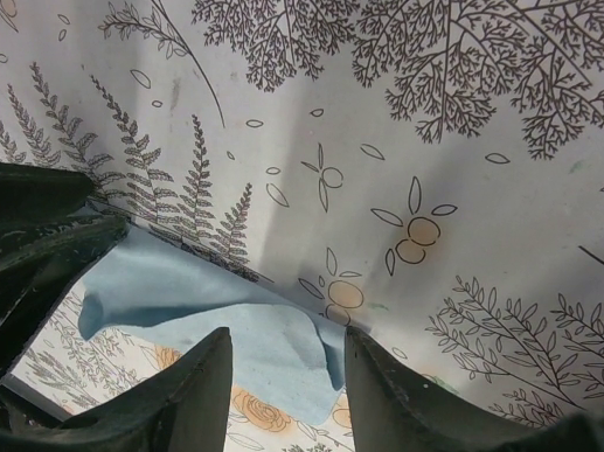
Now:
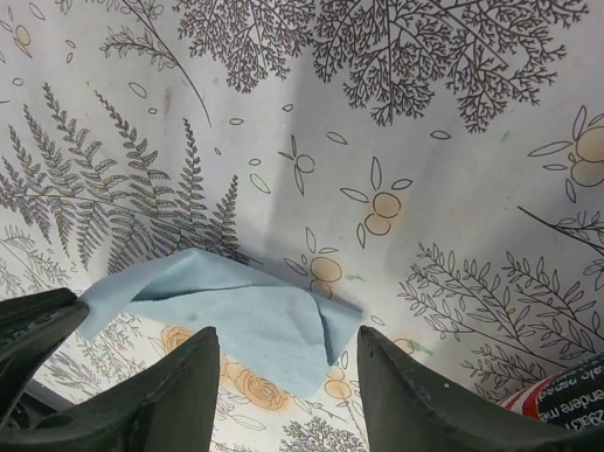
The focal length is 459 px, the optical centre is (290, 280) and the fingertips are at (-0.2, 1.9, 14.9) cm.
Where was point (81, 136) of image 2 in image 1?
[73, 125]
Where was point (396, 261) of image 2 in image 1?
[428, 292]
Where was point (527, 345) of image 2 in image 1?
[568, 394]
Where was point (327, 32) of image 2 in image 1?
[373, 27]
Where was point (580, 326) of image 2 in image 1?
out of view
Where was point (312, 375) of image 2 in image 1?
[321, 403]
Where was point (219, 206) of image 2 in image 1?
[228, 215]
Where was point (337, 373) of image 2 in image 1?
[345, 400]
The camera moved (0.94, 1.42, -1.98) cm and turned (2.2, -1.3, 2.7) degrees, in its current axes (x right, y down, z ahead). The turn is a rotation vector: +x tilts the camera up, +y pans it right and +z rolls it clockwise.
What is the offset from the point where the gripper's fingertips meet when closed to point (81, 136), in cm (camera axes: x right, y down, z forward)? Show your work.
Match in image 1: (73, 125)
Lens distortion: small
Corrected for the turn = (73, 125) rotated by (-2.2, 1.3, -2.7) degrees = (82, 156)
Parallax in y = 156 - 136 = 20 px
Pixels from centre = 156 - 280 = -124 px
Depth = (focal length × move down - pixels from centre × move ahead) / parallax = (459 × 1.42 - (-124) × (-1.98)) / 20 = (651.78 - 245.52) / 20 = 406.26 / 20 = 20.3 cm
Right of the camera ≈ -9.4 cm
Down from the camera ≈ -6.5 cm
Offset = (right, down, depth) - fingertips = (-9.4, -6.5, 20.3) - (-0.2, 1.9, 14.9) = (-9.2, -8.4, 5.4) cm
Would the fingertips close on that exact spot? no
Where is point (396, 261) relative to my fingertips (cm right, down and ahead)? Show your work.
Match in image 1: (428, 292)
Lens distortion: small
Corrected for the turn = (428, 292) rotated by (-2.2, 1.3, -2.7) degrees = (440, 303)
Parallax in x = 440 - 396 = 44 px
Pixels from centre = 440 - 290 = 150 px
Depth = (focal length × move right - pixels from centre × move ahead) / parallax = (459 × 0.94 - 150 × (-1.98)) / 44 = (431.46 - (-297)) / 44 = 728.46 / 44 = 16.6 cm
Right of the camera = (x - centre x) × depth / focal length = (396 - 290) × 16.6 / 459 = 3.8 cm
Down from the camera = (y - centre y) × depth / focal length = (261 - 280) × 16.6 / 459 = -0.7 cm
Offset = (right, down, depth) - fingertips = (3.8, -0.7, 16.6) - (-0.2, 1.9, 14.9) = (4.0, -2.6, 1.7) cm
Would the fingertips close on that exact spot? no
